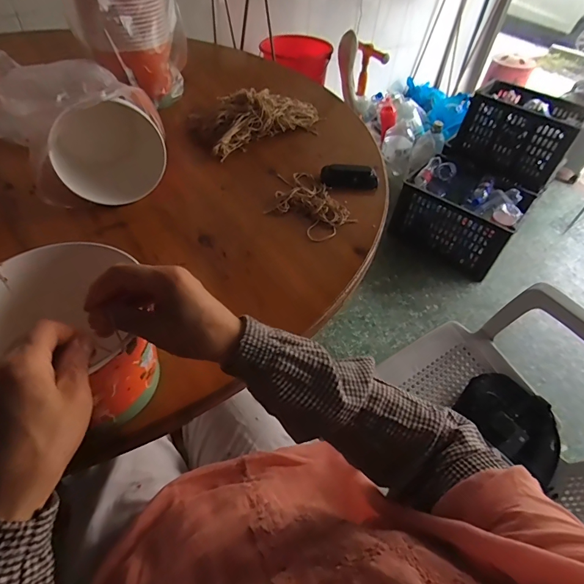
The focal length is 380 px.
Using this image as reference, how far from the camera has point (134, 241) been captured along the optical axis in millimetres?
572

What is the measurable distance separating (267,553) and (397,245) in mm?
1554

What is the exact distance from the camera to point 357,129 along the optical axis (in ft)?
2.84

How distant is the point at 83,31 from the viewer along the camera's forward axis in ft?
2.45

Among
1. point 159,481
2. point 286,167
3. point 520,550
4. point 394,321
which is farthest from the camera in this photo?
point 394,321

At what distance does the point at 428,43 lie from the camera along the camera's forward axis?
2245mm

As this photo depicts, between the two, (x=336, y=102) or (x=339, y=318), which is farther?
(x=339, y=318)

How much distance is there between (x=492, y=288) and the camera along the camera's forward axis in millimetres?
1621

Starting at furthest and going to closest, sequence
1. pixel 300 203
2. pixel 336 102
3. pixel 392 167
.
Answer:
1. pixel 392 167
2. pixel 336 102
3. pixel 300 203

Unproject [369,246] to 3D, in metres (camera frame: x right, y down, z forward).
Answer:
(0.127, -0.074, 0.619)

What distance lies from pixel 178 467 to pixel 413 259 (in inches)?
55.62

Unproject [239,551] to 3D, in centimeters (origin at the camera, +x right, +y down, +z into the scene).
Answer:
(-4.6, 22.8, 33.2)

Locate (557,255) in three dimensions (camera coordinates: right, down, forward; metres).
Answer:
(1.268, -0.174, 1.809)

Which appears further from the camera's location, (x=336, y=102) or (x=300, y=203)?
(x=336, y=102)

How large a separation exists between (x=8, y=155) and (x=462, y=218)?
148.6cm

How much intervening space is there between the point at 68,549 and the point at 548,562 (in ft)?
1.76

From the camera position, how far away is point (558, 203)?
2.04 metres

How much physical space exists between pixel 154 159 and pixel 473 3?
2.34 m

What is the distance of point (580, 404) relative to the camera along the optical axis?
4.228ft

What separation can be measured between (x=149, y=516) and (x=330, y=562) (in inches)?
11.00

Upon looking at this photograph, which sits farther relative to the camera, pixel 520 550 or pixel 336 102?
pixel 336 102

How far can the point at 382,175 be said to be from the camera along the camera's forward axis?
74.9cm

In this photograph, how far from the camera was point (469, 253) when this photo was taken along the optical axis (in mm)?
1631
